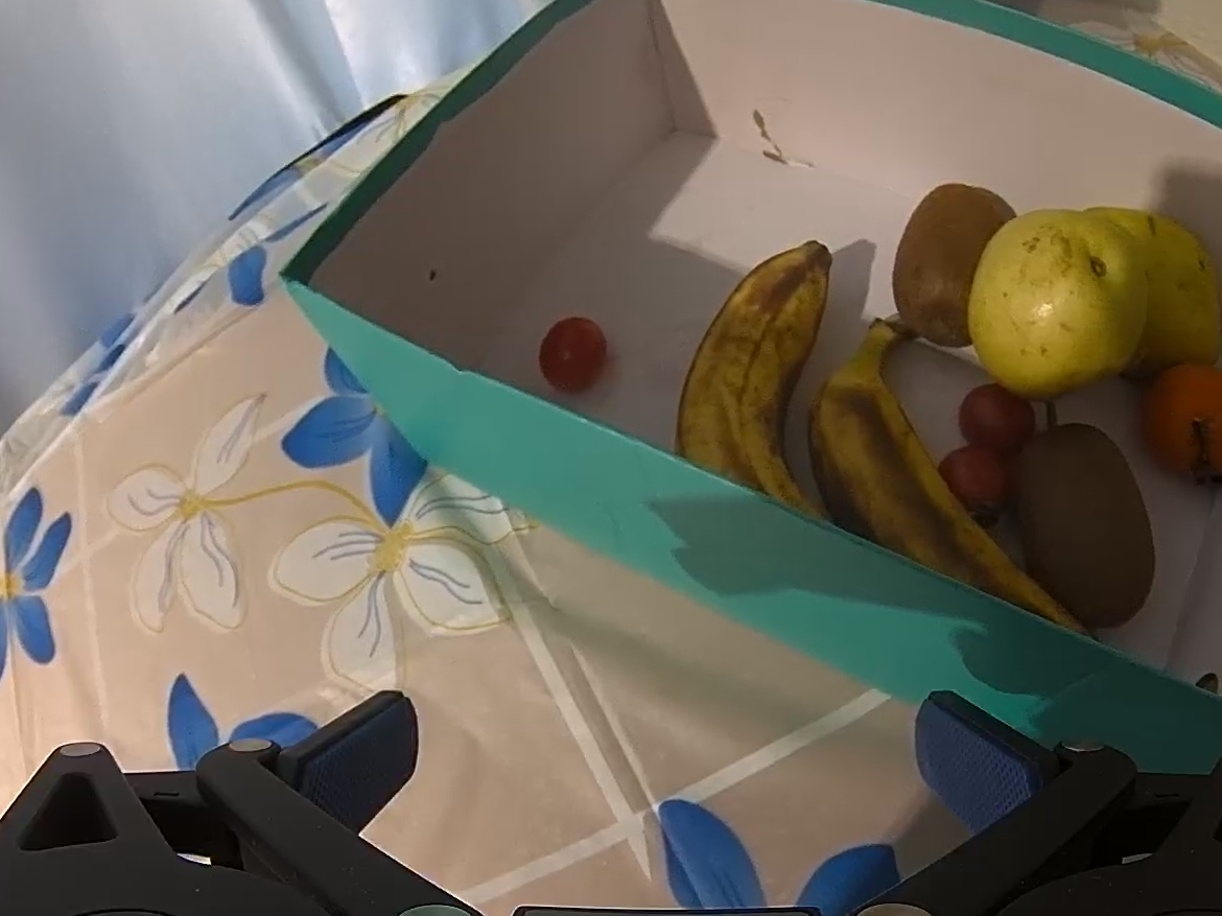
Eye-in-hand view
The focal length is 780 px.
Query: Suppose the tomato at pixel (577, 349) and the orange at pixel (1197, 420) trade spots. Would the tomato at pixel (577, 349) then be the one farther left in the image?
A: yes
B: no
Result: B
Query: To check whether a tray fits between them, you run a ruler from the tomato at pixel (577, 349) toward the kiwi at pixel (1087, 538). Which way in the picture does it point, right or left?
A: right
B: left
Result: A
Query: If the robot shifts sideways to the camera's right, does it go toward or away from the kiwi?
A: away from
B: toward
Result: B
